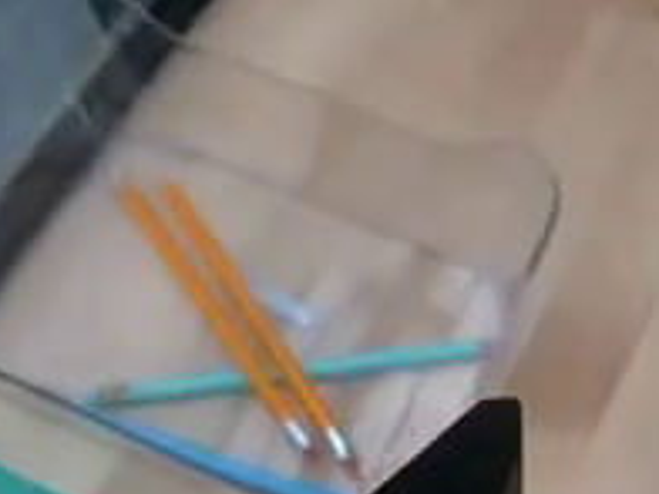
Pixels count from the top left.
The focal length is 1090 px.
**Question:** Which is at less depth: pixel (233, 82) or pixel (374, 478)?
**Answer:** pixel (374, 478)

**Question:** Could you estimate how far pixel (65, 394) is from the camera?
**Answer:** ~51.7 cm

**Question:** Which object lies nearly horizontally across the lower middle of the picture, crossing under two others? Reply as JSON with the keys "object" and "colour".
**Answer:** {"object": "pencil", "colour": "teal"}

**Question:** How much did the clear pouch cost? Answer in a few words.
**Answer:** Can't tell from the photo.

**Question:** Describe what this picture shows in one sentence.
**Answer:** A blurry close-up shows two orange pencils and a teal one crossing each other on a clear plastic pouch, which lies on a light wood-toned surface.

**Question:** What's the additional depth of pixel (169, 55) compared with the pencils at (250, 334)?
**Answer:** ~8.2 cm

